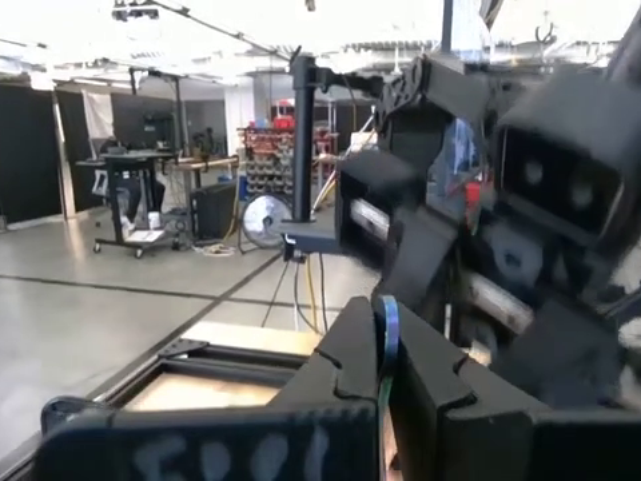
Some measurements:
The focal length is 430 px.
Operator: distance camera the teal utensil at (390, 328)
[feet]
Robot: 0.3 ft
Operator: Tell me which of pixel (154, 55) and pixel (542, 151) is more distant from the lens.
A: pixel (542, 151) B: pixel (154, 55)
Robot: B
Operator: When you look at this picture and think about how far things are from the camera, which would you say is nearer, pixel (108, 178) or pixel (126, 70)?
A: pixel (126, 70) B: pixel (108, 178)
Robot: B
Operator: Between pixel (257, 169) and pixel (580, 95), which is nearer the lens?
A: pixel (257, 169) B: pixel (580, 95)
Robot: B
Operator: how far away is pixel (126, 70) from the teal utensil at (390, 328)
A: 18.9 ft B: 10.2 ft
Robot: A
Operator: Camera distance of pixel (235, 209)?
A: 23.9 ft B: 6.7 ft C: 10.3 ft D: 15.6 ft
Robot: D
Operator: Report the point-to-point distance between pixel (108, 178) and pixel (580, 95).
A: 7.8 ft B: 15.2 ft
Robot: B
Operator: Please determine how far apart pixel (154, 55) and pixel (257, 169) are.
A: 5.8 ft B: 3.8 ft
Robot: A
